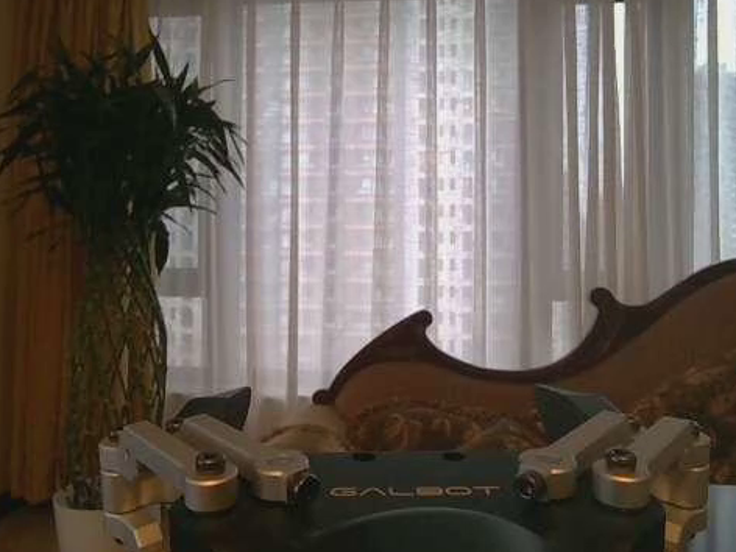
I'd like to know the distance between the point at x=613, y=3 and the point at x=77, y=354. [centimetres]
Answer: 240.5 cm
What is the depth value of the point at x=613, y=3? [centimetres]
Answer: 247.6 cm
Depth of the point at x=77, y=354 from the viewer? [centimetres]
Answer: 184.7 cm
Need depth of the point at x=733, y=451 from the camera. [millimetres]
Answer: 1548 mm
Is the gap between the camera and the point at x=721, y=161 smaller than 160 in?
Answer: Yes
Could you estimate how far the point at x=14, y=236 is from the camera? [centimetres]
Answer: 248.9 cm
